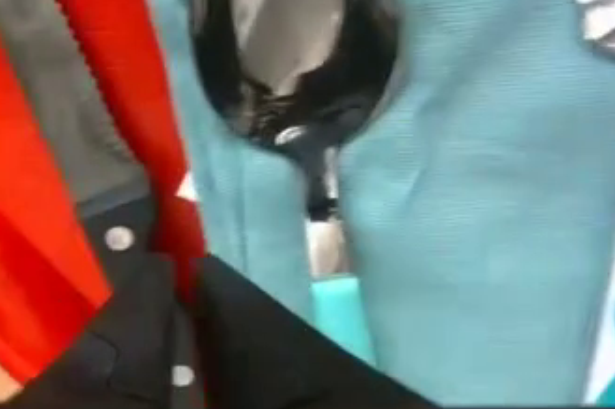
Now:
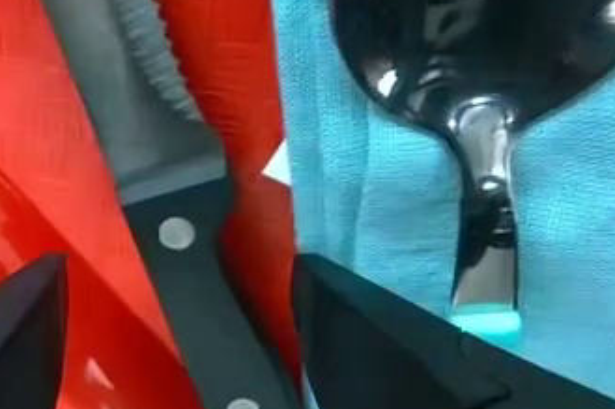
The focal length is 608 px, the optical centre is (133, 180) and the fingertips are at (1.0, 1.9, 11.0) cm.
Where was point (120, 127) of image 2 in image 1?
[76, 165]
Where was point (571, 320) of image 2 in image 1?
[391, 280]
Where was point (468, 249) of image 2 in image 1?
[316, 236]
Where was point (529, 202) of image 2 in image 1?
[351, 199]
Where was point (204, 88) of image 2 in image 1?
[130, 135]
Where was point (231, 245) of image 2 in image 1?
[158, 245]
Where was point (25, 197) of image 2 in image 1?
[10, 224]
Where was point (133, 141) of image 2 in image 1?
[85, 173]
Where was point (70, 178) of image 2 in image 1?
[42, 207]
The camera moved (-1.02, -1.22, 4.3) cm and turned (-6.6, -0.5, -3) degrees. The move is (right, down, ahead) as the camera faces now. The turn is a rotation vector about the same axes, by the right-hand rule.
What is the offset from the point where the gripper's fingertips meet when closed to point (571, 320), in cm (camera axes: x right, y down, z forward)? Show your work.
Same point in image 1: (391, 280)
Lens distortion: small
Without the rotation = (391, 280) rotated by (6.6, 0.5, 3) degrees = (390, 223)
Parallax in x = 390 - 571 = -181 px
Pixels from centre = 390 - 133 = 257 px
Depth = (focal length * move right - pixels from centre * move ahead) / parallax = (608 * (-1.02) - 257 * 4.3) / (-181) = (-620.16 - 1105.1) / (-181) = -1725.26 / (-181) = 9.5 cm
Right of the camera = (x - centre x) * depth / focal length = (571 - 133) * 9.5 / 608 = 6.8 cm
Down from the camera = (y - centre y) * depth / focal length = (320 - 180) * 9.5 / 608 = 2.2 cm
Offset = (right, down, depth) - fingertips = (6.8, 2.2, 9.5) - (1.0, 1.9, 11.0) = (5.8, 0.3, -1.5) cm
Between the fingers? no
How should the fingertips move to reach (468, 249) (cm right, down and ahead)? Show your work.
Same point in image 1: (316, 236)
Lens distortion: small
Without the rotation = (316, 236) rotated by (6.6, 0.5, 3) degrees = (320, 176)
Parallax in x = 320 - 468 = -148 px
Pixels from centre = 320 - 133 = 187 px
Depth = (focal length * move right - pixels from centre * move ahead) / parallax = (608 * (-1.02) - 187 * 4.3) / (-148) = (-620.16 - 804.1) / (-148) = -1424.26 / (-148) = 9.6 cm
Right of the camera = (x - centre x) * depth / focal length = (468 - 133) * 9.6 / 608 = 5.3 cm
Down from the camera = (y - centre y) * depth / focal length = (249 - 180) * 9.6 / 608 = 1.1 cm
Offset = (right, down, depth) - fingertips = (5.3, 1.1, 9.6) - (1.0, 1.9, 11.0) = (4.3, -0.8, -1.4) cm
Between the fingers? maybe
